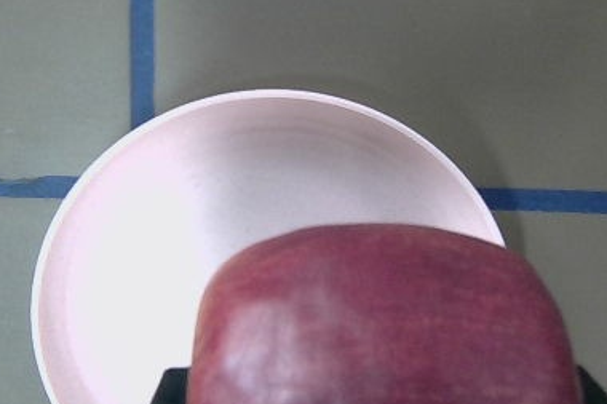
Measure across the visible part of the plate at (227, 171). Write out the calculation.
Actual size ≈ 17.5 cm
Opposite edges: (33, 338), (416, 133)
Size in pixels = sqrt((416 - 33)^2 + (338 - 133)^2) = 434 px
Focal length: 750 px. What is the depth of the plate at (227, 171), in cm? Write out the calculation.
Depth = focal length * actual size / size in pixels = 750 * 17.5 / 434 = 30.2 cm
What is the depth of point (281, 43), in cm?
30.2
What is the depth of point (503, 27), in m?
0.301
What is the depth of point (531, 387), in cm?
12.7
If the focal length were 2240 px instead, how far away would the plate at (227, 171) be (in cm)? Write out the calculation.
Depth = focal length * actual size / size in pixels = 2240 * 17.5 / 434 = 90.3 cm
